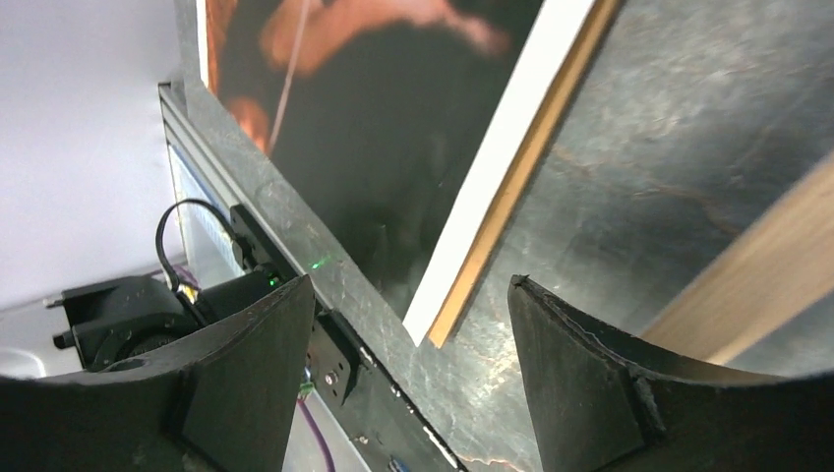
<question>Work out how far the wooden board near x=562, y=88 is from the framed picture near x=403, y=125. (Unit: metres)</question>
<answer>0.079 m</answer>
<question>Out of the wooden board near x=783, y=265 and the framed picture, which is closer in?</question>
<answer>The wooden board</answer>
